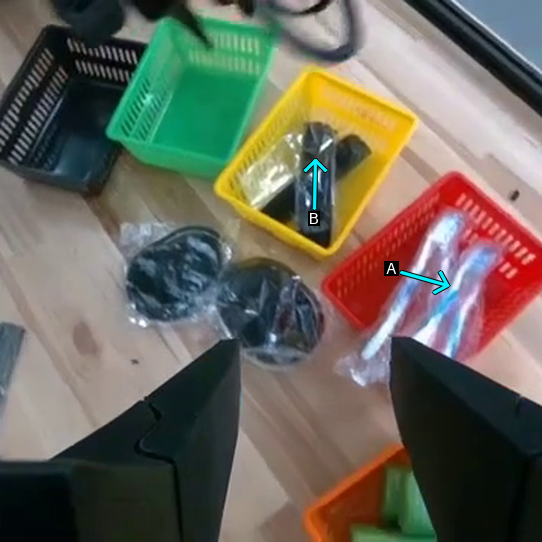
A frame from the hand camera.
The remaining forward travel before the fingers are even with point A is 23.9cm.
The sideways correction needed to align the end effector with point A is 11.7cm right.
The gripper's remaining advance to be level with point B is 35.0cm.
